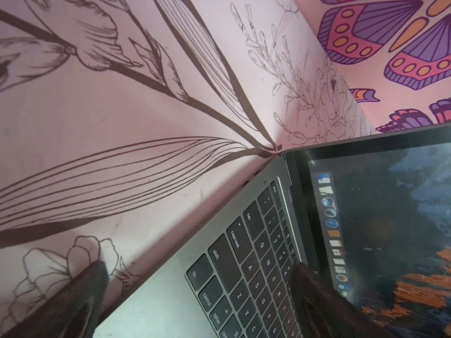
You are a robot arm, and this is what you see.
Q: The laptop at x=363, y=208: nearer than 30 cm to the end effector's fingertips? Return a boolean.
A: True
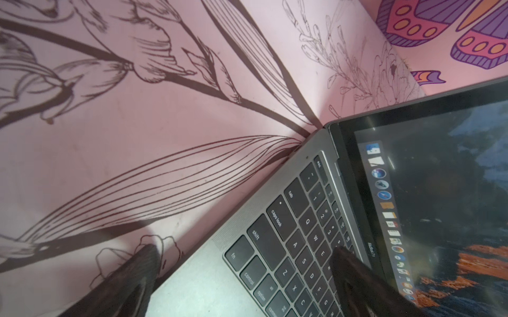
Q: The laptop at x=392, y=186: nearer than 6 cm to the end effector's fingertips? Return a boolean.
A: False
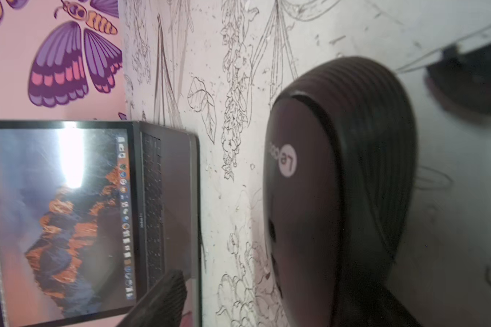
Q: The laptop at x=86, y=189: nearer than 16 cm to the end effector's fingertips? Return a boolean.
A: False
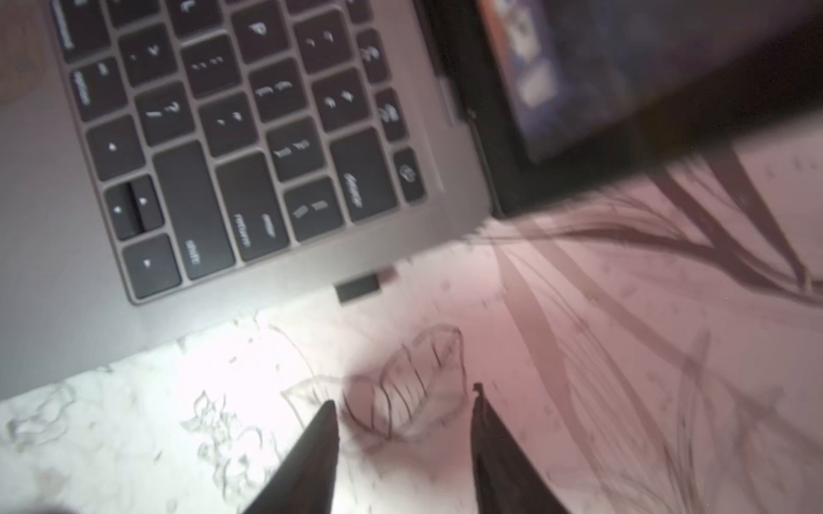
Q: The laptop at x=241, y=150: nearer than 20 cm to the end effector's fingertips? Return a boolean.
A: True
